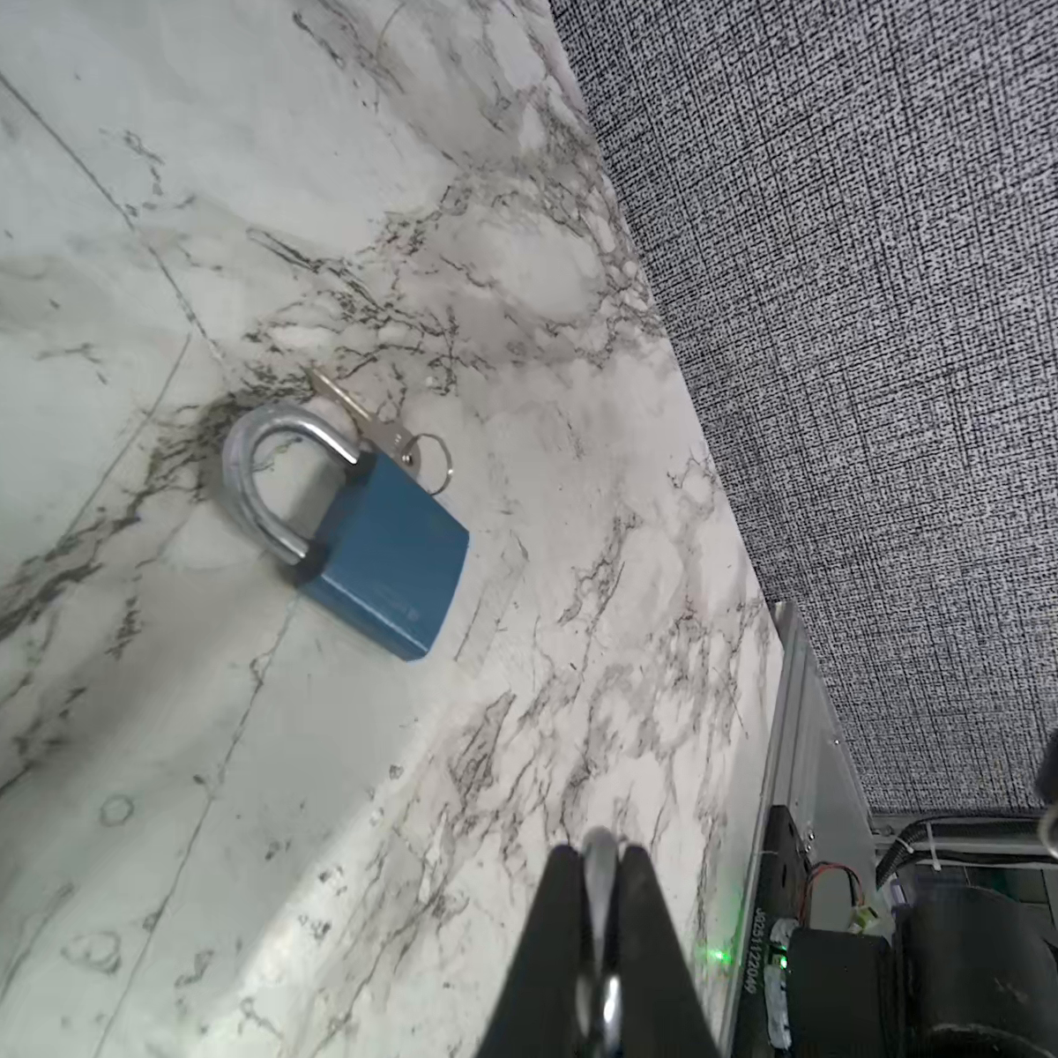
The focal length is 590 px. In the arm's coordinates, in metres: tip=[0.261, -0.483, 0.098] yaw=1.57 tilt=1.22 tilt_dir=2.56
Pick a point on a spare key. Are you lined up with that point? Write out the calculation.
Spare key: at (363, 417)
Spot straight below the gripper: (277, 873)
Gap right in the picture ~ -0.002 m
Gap up in the picture ~ 0.117 m
Picture right, in the arm's axes = (cos(yaw), sin(yaw)) = (cos(1.57), sin(1.57)) = (0.001, 1.000)
Picture up, in the arm's axes = (-sin(yaw), cos(yaw)) = (-1.000, 0.001)
Move = gap right * picture right + gap up * picture up = -0.002 * (0.001, 1.000) + 0.117 * (-1.000, 0.001) = (-0.117, -0.002) m
New position = tip + move = (0.261, -0.483) + (-0.117, -0.002) = (0.144, -0.485) m
Distance to move = sqrt((-0.117)**2 + (-0.002)**2) = 0.117 m
Lined up (within 0.02 m)? 0.117 >= 0.02, so no
